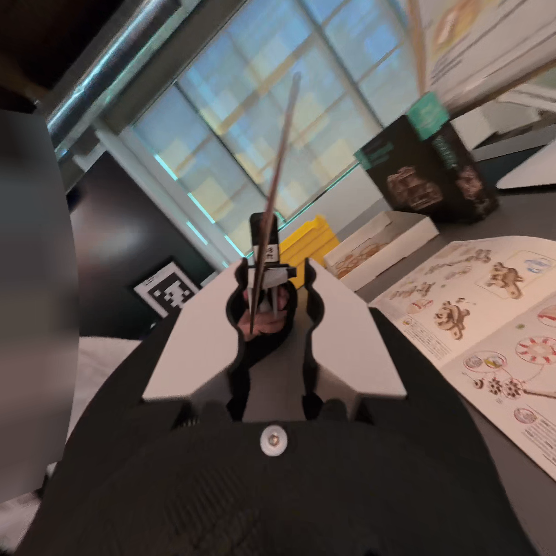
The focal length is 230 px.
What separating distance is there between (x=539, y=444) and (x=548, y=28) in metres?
0.31

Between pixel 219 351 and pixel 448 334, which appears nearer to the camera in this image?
pixel 219 351

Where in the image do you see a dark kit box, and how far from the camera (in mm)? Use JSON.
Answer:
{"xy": [430, 171], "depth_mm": 308}

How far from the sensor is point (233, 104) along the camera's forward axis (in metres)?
2.70

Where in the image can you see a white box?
(379,243)

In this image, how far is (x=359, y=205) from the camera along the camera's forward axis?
2.84 metres

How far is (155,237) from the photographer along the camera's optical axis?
153.2cm

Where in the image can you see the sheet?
(279,156)

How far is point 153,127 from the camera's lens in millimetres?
2751

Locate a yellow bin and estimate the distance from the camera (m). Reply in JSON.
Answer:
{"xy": [309, 243], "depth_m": 0.563}

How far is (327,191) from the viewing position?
2.83 m

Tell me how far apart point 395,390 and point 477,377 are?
15.3cm

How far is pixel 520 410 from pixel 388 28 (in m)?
3.78

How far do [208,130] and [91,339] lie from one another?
9.961ft

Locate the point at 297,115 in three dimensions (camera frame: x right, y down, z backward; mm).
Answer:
(231, -1894, -2717)

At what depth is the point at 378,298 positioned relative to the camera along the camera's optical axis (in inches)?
12.94

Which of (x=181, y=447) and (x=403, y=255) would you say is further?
(x=403, y=255)

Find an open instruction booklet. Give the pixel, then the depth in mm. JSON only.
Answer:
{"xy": [466, 315], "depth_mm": 197}

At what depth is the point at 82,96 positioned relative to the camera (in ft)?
6.58

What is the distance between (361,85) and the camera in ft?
8.65

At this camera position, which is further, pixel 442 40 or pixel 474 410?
pixel 442 40

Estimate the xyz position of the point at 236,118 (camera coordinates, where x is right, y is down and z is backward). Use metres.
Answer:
(-0.484, -1.865, -2.734)
